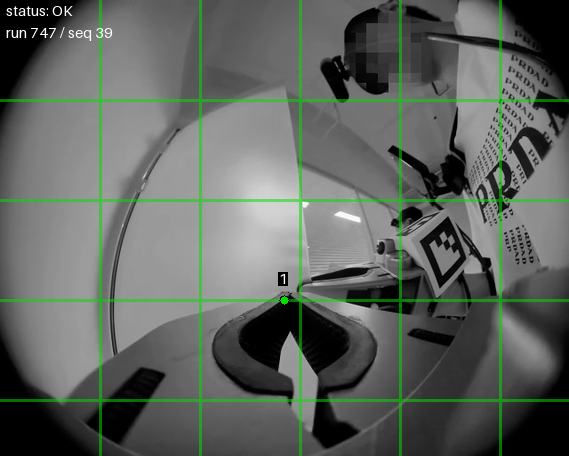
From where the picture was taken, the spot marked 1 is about 3.5 inches away.
